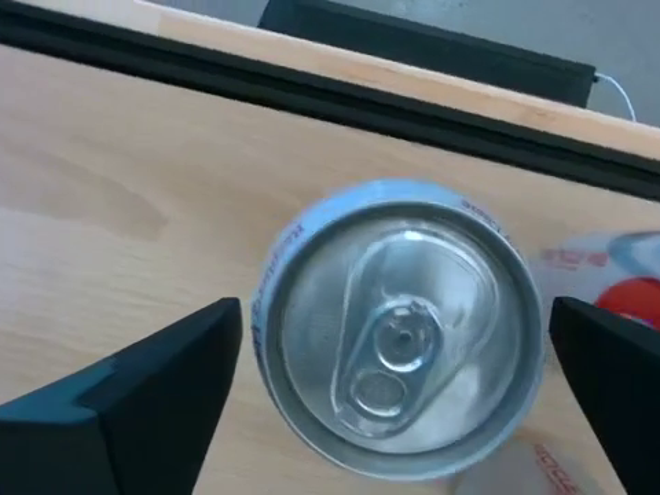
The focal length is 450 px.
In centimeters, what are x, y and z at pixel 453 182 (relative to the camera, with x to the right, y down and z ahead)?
(6.0, -3.2, 21.3)

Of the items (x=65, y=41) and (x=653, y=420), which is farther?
(x=65, y=41)

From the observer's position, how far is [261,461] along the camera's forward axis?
0.23 meters

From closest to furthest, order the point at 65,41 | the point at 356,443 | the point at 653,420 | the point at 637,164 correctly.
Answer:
the point at 653,420
the point at 356,443
the point at 637,164
the point at 65,41

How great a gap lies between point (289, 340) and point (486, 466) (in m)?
0.17

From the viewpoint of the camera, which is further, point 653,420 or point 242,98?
point 242,98

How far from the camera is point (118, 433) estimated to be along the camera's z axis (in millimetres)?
64

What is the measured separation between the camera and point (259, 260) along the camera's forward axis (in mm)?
220

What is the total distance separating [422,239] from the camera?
0.09m

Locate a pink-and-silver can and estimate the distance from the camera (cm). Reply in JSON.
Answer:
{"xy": [402, 337], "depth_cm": 9.2}

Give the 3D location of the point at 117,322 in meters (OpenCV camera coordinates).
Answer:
(-0.103, 0.037, 0.227)

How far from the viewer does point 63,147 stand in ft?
0.74

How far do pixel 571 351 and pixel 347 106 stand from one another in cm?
16.1

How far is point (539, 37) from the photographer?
917mm

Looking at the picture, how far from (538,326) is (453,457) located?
3.3 centimetres

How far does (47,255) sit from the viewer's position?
22.7 centimetres

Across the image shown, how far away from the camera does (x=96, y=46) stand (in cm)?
23.5
